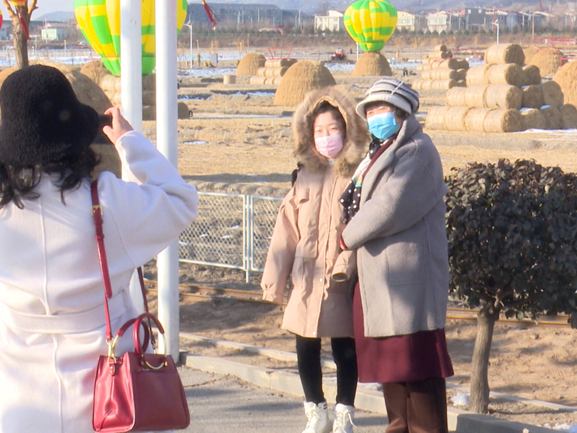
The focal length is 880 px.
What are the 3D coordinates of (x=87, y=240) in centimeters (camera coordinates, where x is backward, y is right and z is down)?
(-226, -52, 6)

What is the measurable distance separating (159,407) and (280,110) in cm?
2681

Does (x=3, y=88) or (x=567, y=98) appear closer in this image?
(x=3, y=88)

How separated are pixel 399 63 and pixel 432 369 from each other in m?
58.3

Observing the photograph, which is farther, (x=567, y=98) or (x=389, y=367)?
(x=567, y=98)

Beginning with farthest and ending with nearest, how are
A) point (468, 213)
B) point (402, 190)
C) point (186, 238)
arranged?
point (186, 238) > point (468, 213) > point (402, 190)

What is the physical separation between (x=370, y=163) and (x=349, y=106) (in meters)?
0.36

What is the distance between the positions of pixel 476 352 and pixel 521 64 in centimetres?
2057

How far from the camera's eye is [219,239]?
9143 millimetres

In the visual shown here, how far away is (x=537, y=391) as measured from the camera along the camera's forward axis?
508 cm

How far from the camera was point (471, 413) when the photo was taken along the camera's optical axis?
4226 millimetres

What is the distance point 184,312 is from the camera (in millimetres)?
6980

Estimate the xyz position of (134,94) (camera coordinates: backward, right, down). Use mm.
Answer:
(-4888, -859, -680)

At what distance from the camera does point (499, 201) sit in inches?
163

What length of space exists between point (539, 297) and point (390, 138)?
47.2 inches

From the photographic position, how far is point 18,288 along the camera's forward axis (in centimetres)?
230

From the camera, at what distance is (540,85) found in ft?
73.8

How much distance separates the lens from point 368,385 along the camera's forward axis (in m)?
4.76

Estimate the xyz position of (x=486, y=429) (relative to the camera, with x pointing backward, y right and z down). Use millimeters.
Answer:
(-4083, 907, 978)

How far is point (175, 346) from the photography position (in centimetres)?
529

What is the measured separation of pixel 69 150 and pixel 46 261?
0.99 feet

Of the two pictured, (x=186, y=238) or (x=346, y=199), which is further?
(x=186, y=238)

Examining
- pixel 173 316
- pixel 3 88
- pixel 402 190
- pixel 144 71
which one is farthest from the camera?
pixel 144 71
